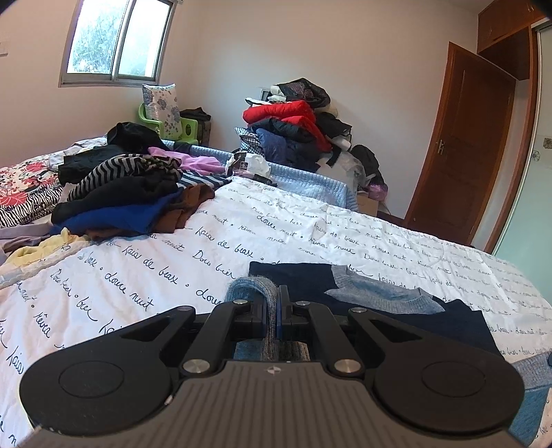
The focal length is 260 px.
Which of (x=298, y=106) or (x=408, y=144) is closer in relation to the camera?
(x=298, y=106)

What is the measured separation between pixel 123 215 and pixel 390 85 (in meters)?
2.513

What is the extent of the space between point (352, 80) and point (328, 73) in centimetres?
24.5

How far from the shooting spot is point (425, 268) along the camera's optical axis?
0.523 m

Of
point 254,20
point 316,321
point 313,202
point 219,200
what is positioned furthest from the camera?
point 254,20

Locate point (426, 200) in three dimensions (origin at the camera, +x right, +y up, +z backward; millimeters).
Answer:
(1558, 302, -2263)

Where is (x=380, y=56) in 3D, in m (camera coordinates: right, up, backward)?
(1.042, 1.675, -1.897)

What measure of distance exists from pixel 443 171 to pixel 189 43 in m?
2.996

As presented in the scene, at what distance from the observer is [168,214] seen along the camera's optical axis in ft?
1.587

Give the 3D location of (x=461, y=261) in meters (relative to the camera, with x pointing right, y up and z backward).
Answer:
(0.547, -0.091, -0.596)

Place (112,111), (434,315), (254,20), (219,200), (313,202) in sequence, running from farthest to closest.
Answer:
(254,20)
(112,111)
(313,202)
(219,200)
(434,315)

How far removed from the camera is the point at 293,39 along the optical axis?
2.047 metres

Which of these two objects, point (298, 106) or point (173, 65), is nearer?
point (298, 106)

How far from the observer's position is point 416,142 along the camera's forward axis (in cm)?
213.4

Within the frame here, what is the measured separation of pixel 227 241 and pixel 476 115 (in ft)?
9.095

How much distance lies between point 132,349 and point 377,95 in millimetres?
2619

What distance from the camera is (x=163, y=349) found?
0.220 ft

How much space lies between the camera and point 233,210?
564 mm

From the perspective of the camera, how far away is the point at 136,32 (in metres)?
1.524

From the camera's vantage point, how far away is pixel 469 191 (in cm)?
208.9

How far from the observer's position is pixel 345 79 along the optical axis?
2.091m

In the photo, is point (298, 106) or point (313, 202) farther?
point (298, 106)

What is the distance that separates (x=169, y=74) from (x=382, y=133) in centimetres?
221.9
